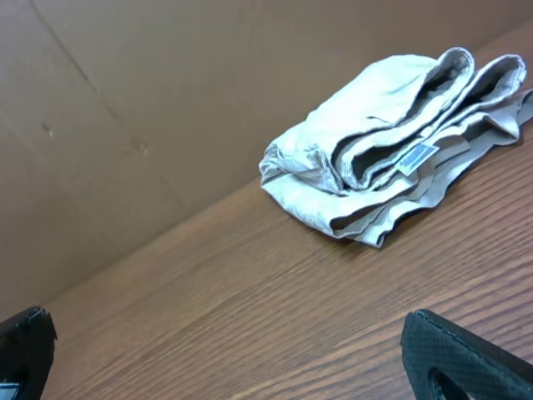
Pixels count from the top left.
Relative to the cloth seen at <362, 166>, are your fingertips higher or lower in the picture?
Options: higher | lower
lower
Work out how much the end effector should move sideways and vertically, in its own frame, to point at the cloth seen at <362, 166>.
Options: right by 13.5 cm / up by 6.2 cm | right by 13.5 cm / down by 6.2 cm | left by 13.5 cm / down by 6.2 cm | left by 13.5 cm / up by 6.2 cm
right by 13.5 cm / down by 6.2 cm
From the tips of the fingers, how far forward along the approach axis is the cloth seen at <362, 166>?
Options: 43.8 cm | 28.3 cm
28.3 cm
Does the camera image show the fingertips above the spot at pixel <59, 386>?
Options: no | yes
yes
